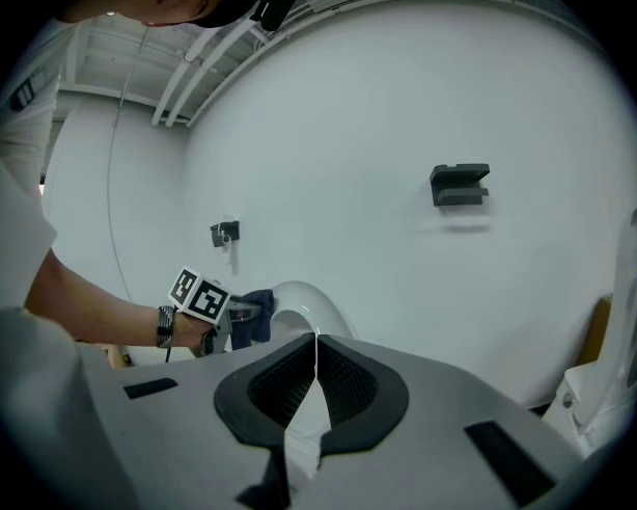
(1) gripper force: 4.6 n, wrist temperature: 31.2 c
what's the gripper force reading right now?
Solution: 4.6 n
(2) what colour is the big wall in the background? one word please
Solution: white
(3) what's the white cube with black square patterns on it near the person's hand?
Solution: it's a cube covered in fiducial markers, the kind used for tracking.
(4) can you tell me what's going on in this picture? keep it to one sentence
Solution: a fisheye view past a gripper's black fingers shows a white-walled room with a person reaching toward a white toilet-like fixture, holding a device with a patterned cube on it and a dark blue cloth.
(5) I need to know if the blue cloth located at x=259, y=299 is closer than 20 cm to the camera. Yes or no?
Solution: no
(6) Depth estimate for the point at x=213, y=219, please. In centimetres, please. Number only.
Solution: 100.0
